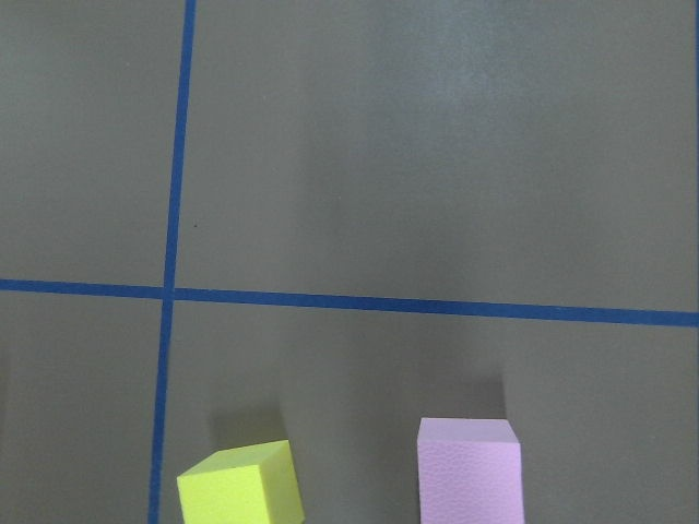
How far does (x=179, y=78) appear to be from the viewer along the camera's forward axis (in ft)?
1.416

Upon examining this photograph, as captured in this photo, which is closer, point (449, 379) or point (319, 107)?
point (449, 379)

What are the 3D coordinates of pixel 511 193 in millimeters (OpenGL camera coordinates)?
(120, 49, -373)

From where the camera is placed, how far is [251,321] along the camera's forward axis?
0.404 m

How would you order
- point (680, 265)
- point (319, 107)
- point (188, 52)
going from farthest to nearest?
point (188, 52) → point (319, 107) → point (680, 265)

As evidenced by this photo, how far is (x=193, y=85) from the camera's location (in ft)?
1.406

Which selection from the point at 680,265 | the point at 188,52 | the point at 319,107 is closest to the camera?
the point at 680,265

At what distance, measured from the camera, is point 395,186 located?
1.278 feet

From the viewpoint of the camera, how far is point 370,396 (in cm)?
38.2

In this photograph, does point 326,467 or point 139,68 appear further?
point 139,68

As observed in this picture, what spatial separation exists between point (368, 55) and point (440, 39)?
2.25 inches

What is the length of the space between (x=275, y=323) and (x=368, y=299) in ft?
0.252

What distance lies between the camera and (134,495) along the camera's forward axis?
41.1 centimetres

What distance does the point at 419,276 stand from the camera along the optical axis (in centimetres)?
38.1

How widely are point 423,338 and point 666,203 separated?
0.643ft

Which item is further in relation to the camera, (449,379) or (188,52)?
(188,52)

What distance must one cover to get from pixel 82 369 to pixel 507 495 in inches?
13.77

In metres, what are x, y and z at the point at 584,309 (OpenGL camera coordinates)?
(0.167, -0.035, -0.358)

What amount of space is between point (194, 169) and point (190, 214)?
38 millimetres

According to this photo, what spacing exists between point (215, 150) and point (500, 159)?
22.9 cm

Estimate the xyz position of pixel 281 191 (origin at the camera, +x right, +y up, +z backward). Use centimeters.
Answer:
(-5.5, 5.5, -40.7)

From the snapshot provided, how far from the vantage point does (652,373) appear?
1.138 ft

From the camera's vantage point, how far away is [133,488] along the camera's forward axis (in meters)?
0.412
